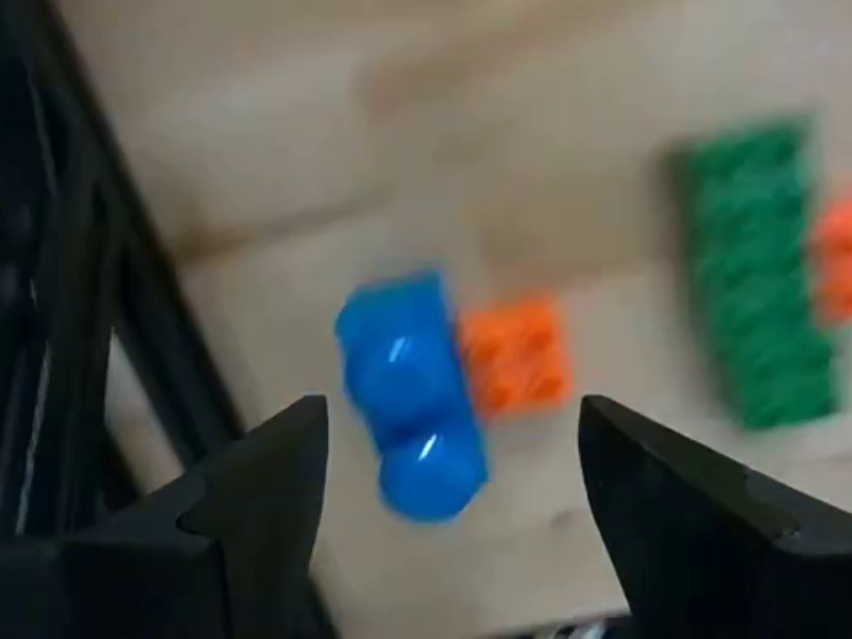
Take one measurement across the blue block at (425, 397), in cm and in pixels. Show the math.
True span ≈ 3.1 cm
Edges: (359, 414), (466, 387)
Span in pixels = √((466 - 359)² + (414 - 387)²) = 110 px
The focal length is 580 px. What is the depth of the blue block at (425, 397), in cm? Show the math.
Depth = focal length × true span / span in pixels = 580 × 3.1 / 110 = 16.3 cm
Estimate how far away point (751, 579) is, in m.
0.061
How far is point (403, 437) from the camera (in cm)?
16.1
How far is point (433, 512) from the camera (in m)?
0.166
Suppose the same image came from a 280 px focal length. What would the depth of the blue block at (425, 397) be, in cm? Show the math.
Depth = focal length × true span / span in pixels = 280 × 3.1 / 110 = 7.9 cm
